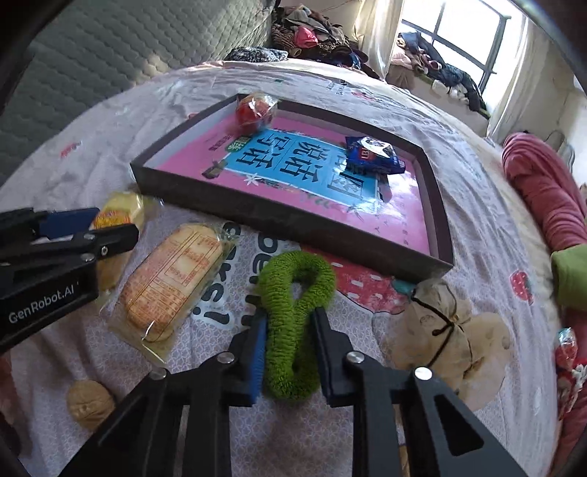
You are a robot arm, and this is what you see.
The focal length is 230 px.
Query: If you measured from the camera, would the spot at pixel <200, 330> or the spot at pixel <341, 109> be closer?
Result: The spot at pixel <200, 330>.
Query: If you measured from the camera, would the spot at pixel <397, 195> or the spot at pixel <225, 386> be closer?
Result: The spot at pixel <225, 386>.
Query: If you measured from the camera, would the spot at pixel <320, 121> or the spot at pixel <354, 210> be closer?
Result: The spot at pixel <354, 210>.
